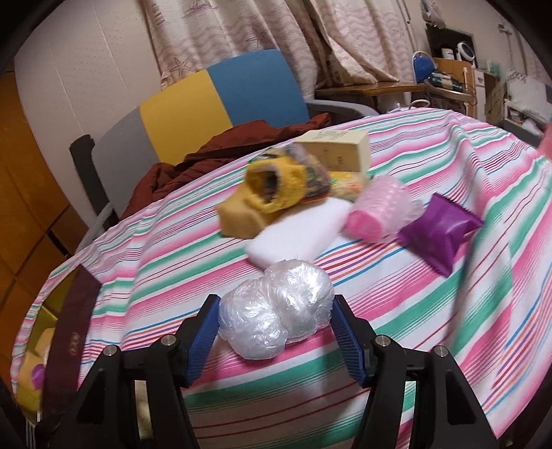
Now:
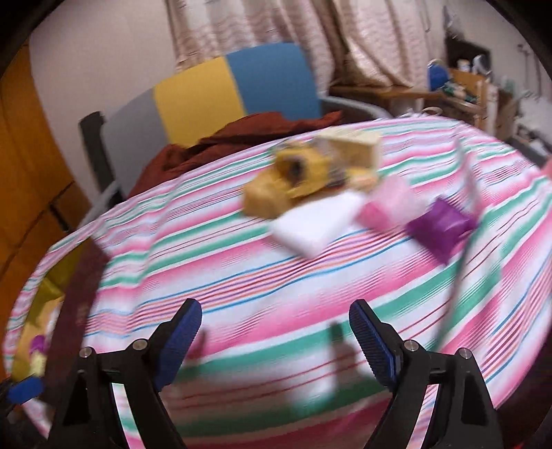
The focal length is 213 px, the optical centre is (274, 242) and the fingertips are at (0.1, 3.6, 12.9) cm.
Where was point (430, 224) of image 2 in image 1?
[427, 227]
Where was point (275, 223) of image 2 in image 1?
[252, 243]
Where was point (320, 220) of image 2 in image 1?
[301, 235]
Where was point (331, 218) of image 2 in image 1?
[313, 231]
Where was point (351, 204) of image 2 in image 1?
[336, 214]
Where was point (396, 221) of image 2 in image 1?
[389, 228]
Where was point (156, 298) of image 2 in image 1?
[141, 328]
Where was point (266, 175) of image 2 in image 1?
[244, 190]
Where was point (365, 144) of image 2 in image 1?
[349, 144]
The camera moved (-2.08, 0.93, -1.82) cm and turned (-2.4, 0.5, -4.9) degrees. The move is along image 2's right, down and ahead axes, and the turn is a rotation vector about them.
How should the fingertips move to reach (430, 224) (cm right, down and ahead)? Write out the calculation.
In image 1: (427, 227)
Lens distortion: too large to triangulate
Depth ≈ 14.8 cm
Right of the camera ≈ 13.6 cm
Down from the camera ≈ -1.6 cm
Offset = (right, down, depth) − fingertips = (13.6, -1.6, 14.8) − (0.1, 3.6, 12.9) = (13.5, -5.2, 1.9) cm
If I closed now, would that point be between the fingertips? no
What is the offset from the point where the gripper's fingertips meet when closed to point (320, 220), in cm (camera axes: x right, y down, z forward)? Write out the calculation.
In image 1: (301, 235)
Lens distortion: small
With the camera's turn undone = (301, 235) rotated by (2.4, -0.5, 4.9) degrees = (300, 228)
Shift in x = 300 − 320 = -20 px
Pixels from centre = 300 − 274 = 26 px
Depth = (focal length × move right − pixels from centre × move ahead) / shift = (213 × (-2.08) − 26 × (-1.82)) / (-20) = (-443.04 − (-47.32)) / (-20) = -395.72 / (-20) = 19.8 cm
Right of the camera = (x − centre x) × depth / focal length = (320 − 274) × 19.8 / 213 = 4.3 cm
Down from the camera = (y − centre y) × depth / focal length = (220 − 242) × 19.8 / 213 = -2.0 cm
Offset = (right, down, depth) − fingertips = (4.3, -2.0, 19.8) − (0.1, 3.6, 12.9) = (4.2, -5.6, 6.9) cm
If I closed now, would that point be between the fingertips? no
